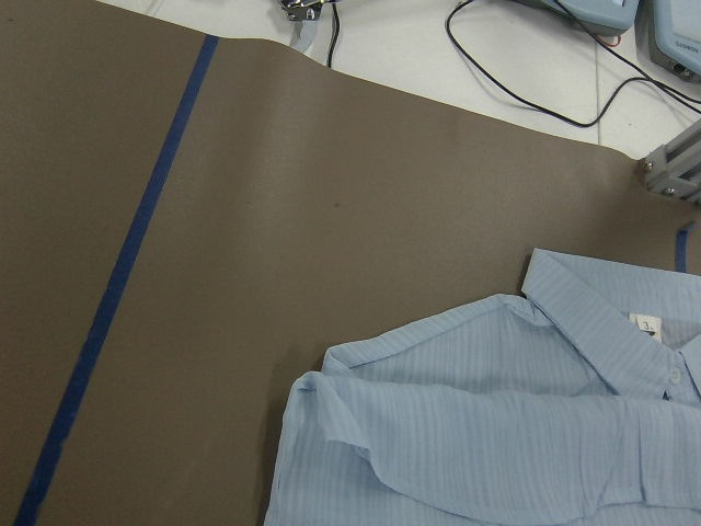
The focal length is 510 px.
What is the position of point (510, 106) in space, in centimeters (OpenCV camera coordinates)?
(18.1, -18.0, 57.6)

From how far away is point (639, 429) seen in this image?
0.34 metres

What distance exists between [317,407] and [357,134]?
20.3cm

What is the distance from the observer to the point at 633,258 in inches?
15.62

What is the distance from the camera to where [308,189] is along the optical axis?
35.9cm

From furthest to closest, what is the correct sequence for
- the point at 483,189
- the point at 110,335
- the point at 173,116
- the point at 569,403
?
the point at 483,189, the point at 173,116, the point at 569,403, the point at 110,335

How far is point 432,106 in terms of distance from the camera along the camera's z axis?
1.347 ft

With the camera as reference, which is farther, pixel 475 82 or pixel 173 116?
pixel 475 82

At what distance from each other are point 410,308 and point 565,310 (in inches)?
4.41

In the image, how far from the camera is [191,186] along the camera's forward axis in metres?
0.34

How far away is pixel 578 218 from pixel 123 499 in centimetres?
36.3

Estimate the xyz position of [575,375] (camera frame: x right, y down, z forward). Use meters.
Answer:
(0.154, 0.075, 0.348)

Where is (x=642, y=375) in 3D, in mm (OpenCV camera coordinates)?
(204, 76, 355)

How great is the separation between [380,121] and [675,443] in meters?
0.31

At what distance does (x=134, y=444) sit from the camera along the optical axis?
0.906 ft

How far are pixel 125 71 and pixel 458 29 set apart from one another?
402 mm

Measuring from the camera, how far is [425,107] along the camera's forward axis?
40.9 cm

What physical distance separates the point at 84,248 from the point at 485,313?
26.1cm

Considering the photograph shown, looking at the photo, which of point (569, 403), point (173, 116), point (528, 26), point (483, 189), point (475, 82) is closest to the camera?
point (569, 403)

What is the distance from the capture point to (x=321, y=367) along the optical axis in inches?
12.43

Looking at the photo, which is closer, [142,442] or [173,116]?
[142,442]

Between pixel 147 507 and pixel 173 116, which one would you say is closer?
pixel 147 507

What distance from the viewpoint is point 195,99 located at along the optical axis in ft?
1.20
